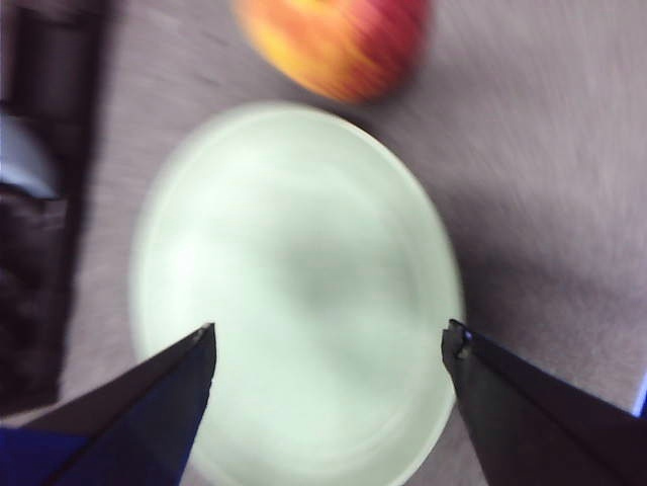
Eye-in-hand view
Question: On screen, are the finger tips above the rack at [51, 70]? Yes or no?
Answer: No

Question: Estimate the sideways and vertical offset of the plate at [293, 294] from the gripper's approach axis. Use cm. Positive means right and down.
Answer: [-2, 4]

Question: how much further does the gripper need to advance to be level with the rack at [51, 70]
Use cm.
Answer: 25

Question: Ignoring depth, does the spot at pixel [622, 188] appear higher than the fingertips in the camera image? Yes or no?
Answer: Yes

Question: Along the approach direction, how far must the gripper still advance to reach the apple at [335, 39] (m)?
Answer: 0.07

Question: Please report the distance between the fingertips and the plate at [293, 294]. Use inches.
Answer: 5

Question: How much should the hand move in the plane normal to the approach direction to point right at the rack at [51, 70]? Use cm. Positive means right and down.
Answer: [-21, -7]

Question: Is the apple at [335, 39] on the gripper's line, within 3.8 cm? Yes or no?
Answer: No

